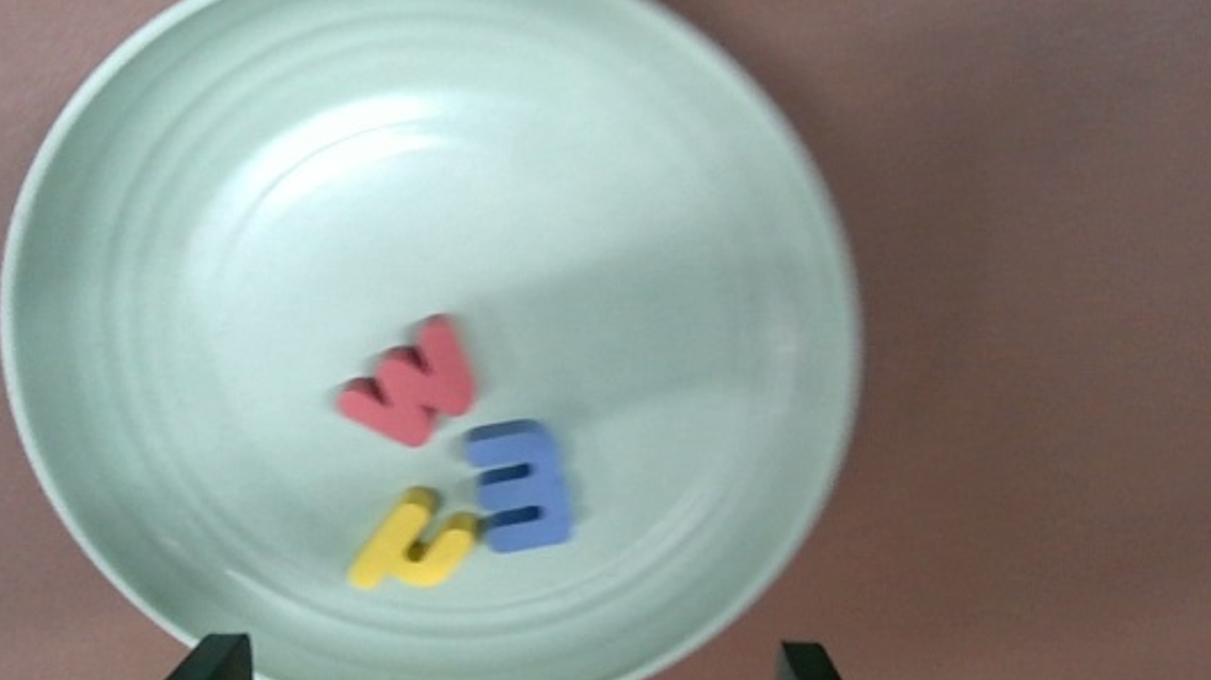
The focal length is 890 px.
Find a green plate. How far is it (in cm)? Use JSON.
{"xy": [374, 136], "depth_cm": 20.9}
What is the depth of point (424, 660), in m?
0.255
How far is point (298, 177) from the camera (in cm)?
21.2
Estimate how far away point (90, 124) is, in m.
0.190
